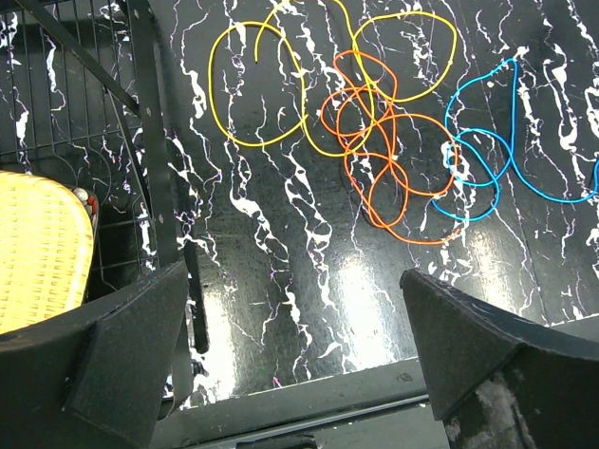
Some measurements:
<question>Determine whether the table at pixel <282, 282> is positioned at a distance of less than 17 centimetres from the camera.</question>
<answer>no</answer>
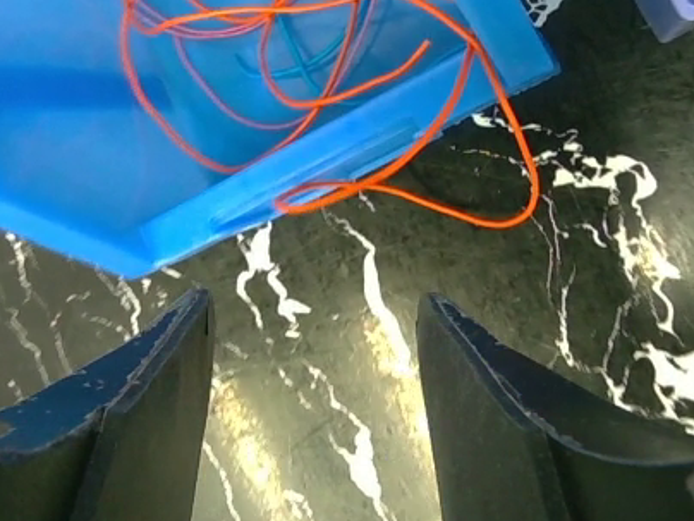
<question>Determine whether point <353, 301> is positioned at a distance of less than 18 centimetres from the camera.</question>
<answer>no</answer>
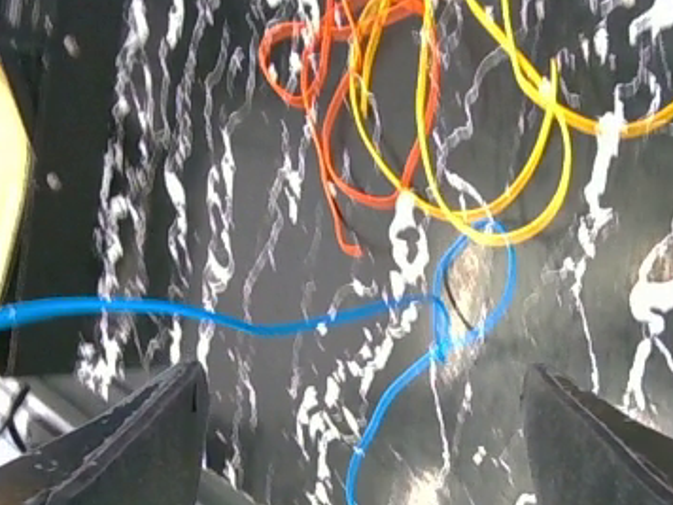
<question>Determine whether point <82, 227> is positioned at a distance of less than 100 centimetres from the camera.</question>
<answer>yes</answer>
